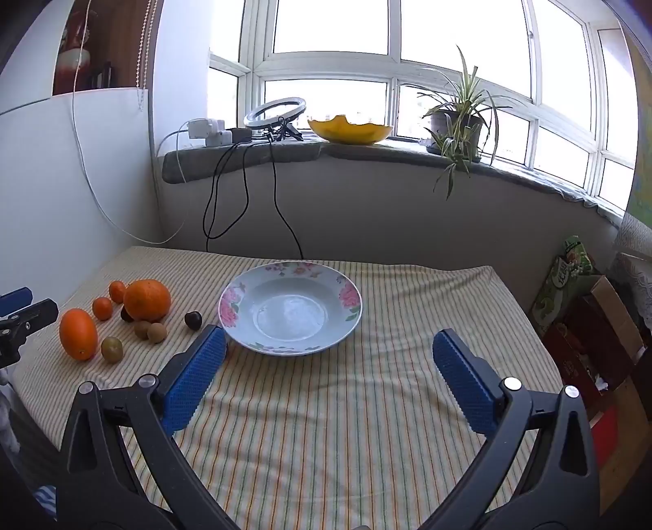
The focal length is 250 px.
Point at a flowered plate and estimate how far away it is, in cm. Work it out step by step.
Location: (284, 308)
Endpoints: (218, 308), (362, 308)
Size in the image = 362 - 218 = 144 px
Actual size ≈ 17.8 cm
Distance from the camera = focal length * actual size / size in the image = 250 * 17.8 / 144 = 30.9 cm
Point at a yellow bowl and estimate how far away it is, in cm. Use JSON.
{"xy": [338, 131], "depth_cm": 47.4}
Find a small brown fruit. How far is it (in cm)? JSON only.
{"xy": [157, 332], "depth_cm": 25.6}
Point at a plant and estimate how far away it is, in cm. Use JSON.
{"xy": [460, 135], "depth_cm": 37.2}
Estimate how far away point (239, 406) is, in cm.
19.9
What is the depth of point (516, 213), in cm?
50.2
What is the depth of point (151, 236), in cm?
57.6
